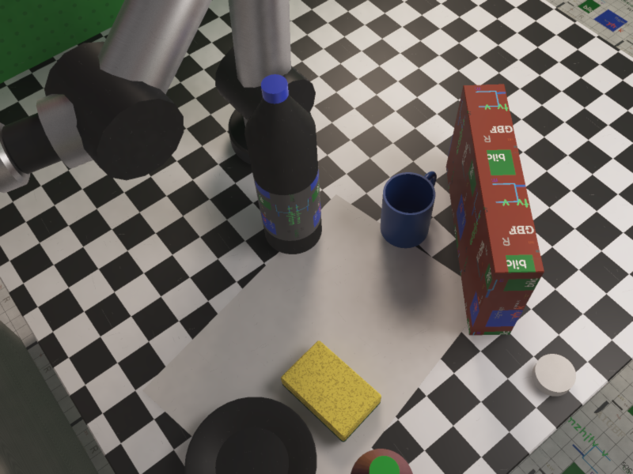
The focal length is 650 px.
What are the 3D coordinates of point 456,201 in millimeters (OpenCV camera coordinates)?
(208, -53, 962)

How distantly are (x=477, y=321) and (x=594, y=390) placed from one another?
0.581ft

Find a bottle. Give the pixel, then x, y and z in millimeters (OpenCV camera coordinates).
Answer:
[285,168], at (-38, -84, 796)

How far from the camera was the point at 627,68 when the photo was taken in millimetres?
1147

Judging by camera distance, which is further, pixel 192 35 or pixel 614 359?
pixel 614 359

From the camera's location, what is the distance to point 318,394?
32.93 inches

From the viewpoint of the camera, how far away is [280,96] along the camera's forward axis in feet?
2.402

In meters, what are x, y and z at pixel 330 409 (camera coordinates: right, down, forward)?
(0.018, 0.219, 0.826)

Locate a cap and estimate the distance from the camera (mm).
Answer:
(554,374), 847 mm

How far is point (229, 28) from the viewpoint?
1242 millimetres

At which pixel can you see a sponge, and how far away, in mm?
(331,390), 838 mm

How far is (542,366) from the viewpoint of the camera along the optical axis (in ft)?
2.801

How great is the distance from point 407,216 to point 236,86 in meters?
0.321

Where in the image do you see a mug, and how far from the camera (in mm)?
[407, 200], 989 mm

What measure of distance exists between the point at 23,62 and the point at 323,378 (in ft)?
2.681

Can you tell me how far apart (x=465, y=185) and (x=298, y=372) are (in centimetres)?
34.1

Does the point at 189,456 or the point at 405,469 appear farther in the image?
the point at 189,456

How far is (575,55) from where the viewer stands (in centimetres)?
116.8

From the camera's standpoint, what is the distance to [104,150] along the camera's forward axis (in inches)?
26.64

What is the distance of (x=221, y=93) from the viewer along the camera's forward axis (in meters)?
1.017

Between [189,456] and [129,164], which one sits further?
[189,456]
